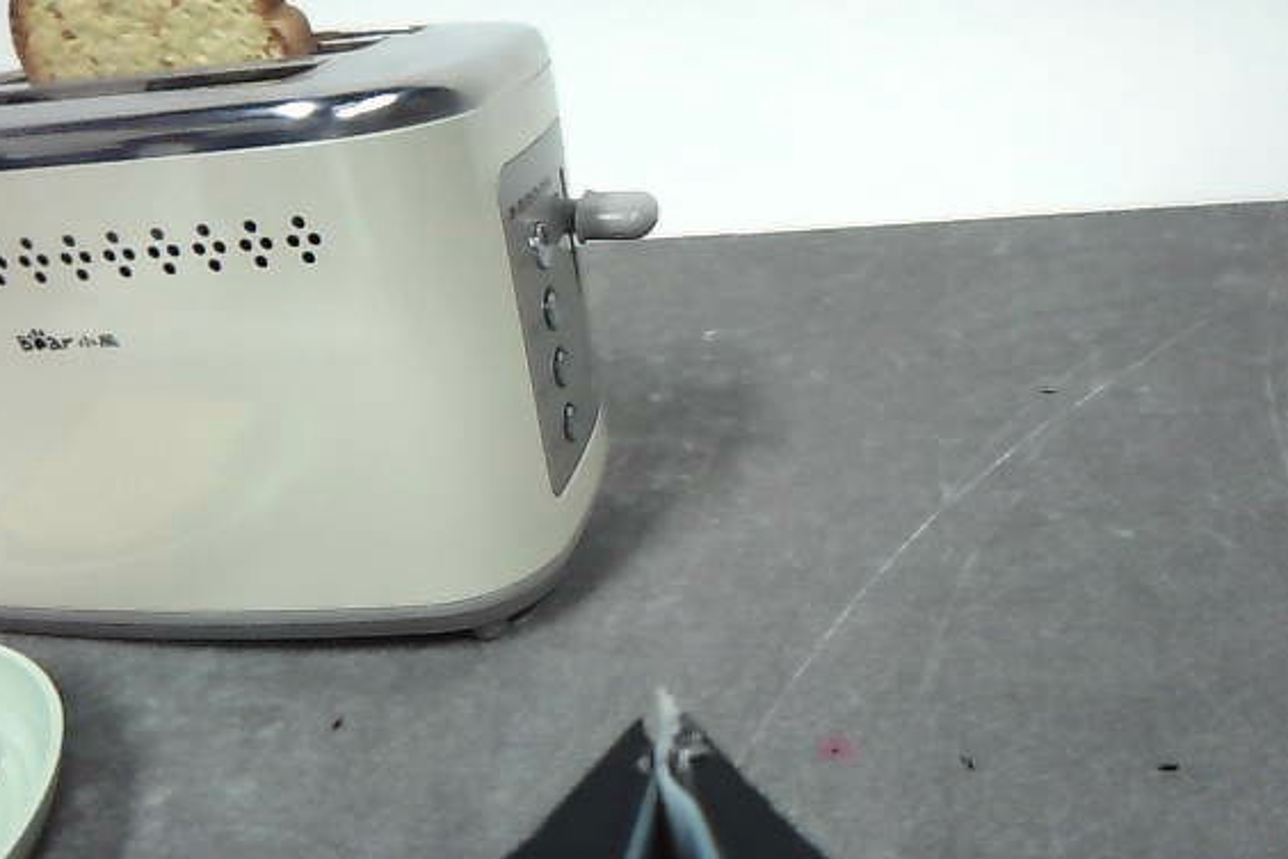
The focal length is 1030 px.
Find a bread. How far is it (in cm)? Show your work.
Position in the image: (69, 39)
Edges: (14, 42), (314, 42)
Size in pixels = 314 - 14 = 300 px
True size ≈ 10.8 cm
Depth = focal length * true size / size in pixels = 1030 * 10.8 / 300 = 37.1 cm
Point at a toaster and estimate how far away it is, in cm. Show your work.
Position in the image: (259, 382)
Edges: (283, 60), (289, 633)
Size in pixels = sqrt((289 - 283)^2 + (633 - 60)^2) = 573 px
True size ≈ 18.4 cm
Depth = focal length * true size / size in pixels = 1030 * 18.4 / 573 = 33.1 cm
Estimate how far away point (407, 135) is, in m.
0.274
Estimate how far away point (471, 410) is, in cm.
31.8
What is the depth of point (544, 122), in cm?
34.3
